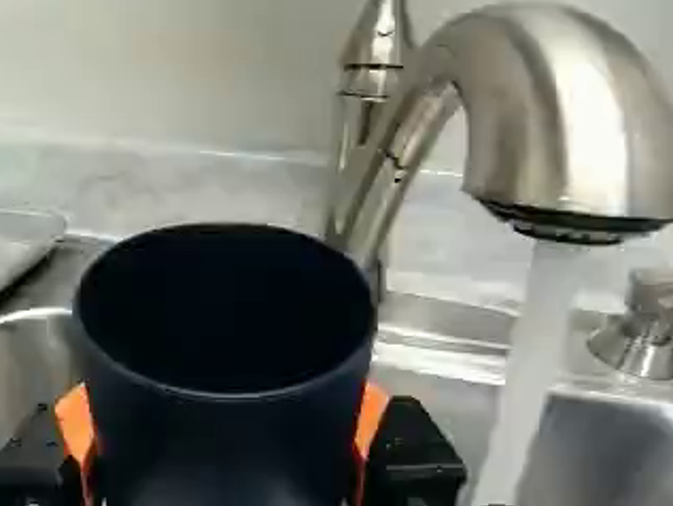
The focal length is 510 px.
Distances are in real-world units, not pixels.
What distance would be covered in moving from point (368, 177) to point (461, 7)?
18.2cm

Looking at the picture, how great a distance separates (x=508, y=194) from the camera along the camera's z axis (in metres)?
0.14

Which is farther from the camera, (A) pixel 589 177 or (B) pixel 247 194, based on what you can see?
(B) pixel 247 194

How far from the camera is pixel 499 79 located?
15.4cm

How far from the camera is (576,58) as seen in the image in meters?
0.14

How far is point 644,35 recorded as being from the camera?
1.340 ft

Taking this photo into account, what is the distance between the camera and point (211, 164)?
433mm

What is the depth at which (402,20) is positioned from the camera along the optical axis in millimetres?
307

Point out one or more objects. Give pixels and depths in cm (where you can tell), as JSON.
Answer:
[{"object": "faucet", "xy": [593, 109], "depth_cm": 13.4}, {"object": "stream", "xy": [523, 383], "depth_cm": 15.6}, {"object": "dark cup", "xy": [232, 492]}]

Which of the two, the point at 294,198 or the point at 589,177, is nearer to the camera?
the point at 589,177

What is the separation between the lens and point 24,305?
33.9 cm

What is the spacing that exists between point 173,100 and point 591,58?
36.3cm

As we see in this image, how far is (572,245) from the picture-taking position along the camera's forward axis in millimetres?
138

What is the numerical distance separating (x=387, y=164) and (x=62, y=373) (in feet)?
0.93

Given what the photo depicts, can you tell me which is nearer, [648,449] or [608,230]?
[608,230]

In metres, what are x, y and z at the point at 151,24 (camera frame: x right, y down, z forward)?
(-0.151, -0.188, 0.407)

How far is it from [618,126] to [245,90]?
0.34 metres

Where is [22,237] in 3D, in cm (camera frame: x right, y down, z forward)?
(-28.5, -1.6, 41.6)
